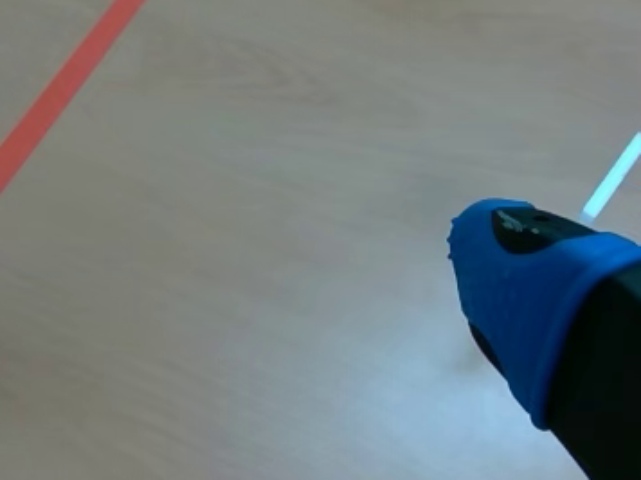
[request] What's the depth of pixel (13,475) in this frame? I need it in cm.
[reply] 30.3
[request] Can you tell how far pixel (636,444) is from the camera? I need it in cm.
[reply] 8.5
[request] Which is closer: pixel (413,320), pixel (560,169)?
[reply] pixel (413,320)
[request] What's the camera's distance to pixel (299,270)? I need it in cm.
[reply] 37.5
[request] Tell me the distance from the camera to pixel (623,81). I need it in cm.
[reply] 47.0
